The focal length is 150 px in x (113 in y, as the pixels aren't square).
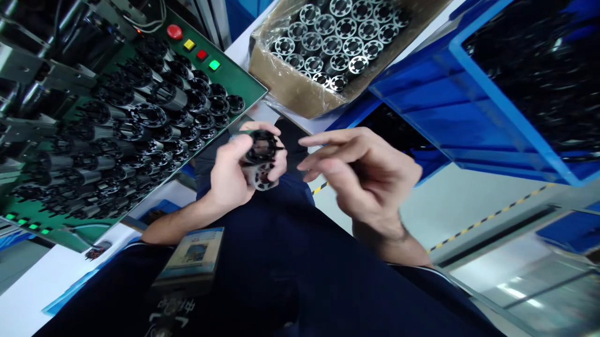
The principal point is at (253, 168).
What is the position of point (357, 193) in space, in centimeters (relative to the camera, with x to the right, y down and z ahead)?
(8.6, 2.7, 12.3)

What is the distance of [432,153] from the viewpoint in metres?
0.442

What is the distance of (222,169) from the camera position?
0.139 meters

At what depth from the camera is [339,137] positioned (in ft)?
0.462

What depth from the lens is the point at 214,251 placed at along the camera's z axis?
19.7 centimetres

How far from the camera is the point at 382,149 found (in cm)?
11.6

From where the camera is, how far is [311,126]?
1.600ft

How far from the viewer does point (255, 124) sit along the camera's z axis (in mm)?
170

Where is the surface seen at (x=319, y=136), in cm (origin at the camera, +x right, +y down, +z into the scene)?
(6.4, -4.2, 14.5)

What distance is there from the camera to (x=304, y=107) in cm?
39.2

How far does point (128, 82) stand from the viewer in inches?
9.01

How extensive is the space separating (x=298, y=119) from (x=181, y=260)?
1.735ft

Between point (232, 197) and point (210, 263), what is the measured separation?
11.5 cm

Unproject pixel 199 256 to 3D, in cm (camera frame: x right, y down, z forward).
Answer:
(-7.0, 15.1, 19.2)

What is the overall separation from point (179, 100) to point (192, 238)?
0.297 metres

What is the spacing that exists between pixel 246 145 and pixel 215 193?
0.077 meters
